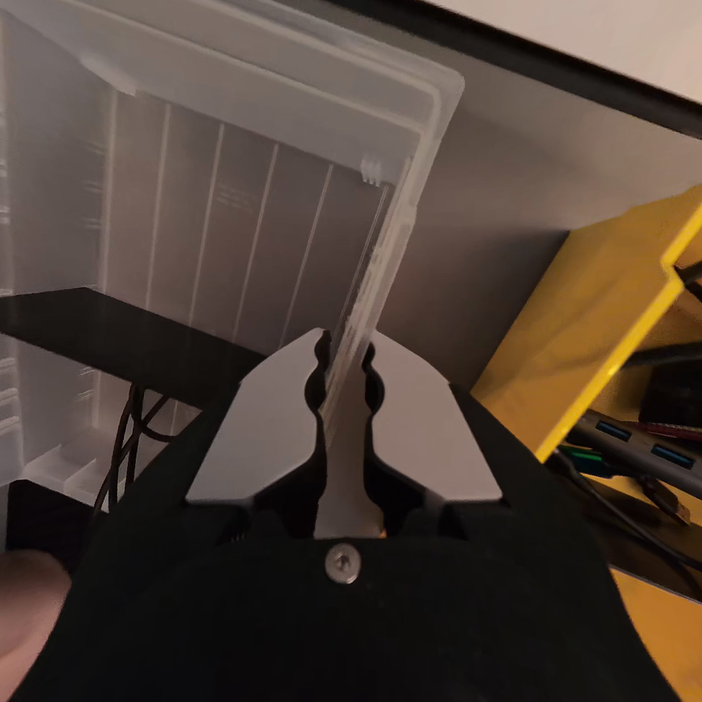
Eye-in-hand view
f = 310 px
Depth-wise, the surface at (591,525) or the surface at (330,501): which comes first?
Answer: the surface at (591,525)
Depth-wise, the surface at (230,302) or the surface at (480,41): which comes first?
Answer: the surface at (480,41)
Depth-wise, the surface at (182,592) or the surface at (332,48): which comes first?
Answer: the surface at (182,592)
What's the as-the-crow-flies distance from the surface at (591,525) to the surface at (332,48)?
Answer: 23.0 cm
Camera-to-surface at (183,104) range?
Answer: 17.3 cm
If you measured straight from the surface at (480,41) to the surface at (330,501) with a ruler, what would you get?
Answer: 31.2 cm
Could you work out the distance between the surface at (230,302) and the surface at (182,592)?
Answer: 19.1 cm
